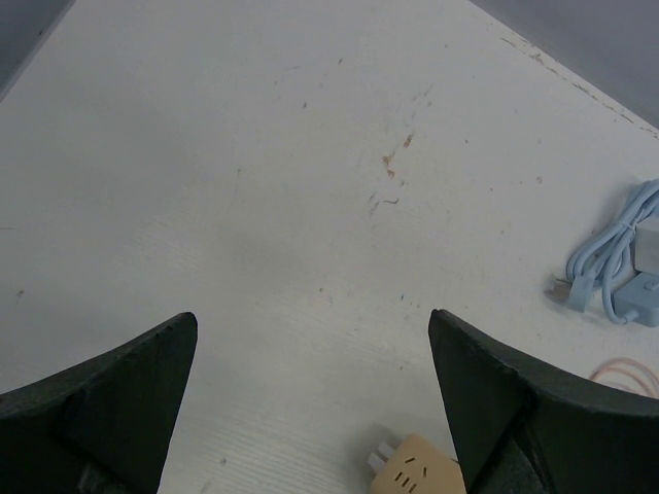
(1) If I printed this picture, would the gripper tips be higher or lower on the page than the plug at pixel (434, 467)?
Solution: higher
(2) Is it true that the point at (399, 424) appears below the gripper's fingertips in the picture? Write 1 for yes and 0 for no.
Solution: 1
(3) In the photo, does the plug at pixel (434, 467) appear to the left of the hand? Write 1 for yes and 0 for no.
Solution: 0
